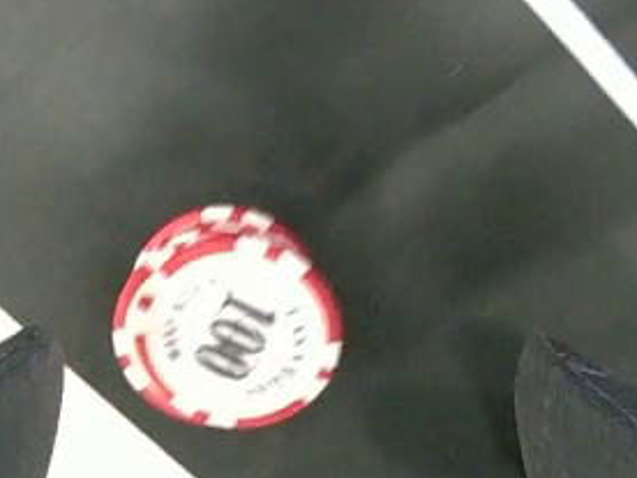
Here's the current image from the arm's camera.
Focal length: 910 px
Prompt: What's the range from the camera to the point at (298, 3)?
Response: Close to 0.177 metres.

Prompt: What's the range from the camera to the point at (75, 49)?
Response: Close to 0.182 metres.

Prompt: What's the range from the camera to the point at (518, 146)?
Response: Close to 0.185 metres.

Prompt: What's the range from the camera to the point at (515, 269)?
Response: Close to 0.194 metres.

Prompt: What's the range from the camera to the point at (596, 338)?
Response: Close to 0.198 metres.

Prompt: What's the range from the camera to the point at (504, 384)?
Response: Close to 0.203 metres.

Prompt: Let me check the distance from the point at (414, 151) to the point at (518, 146).
Response: roughly 0.021 metres

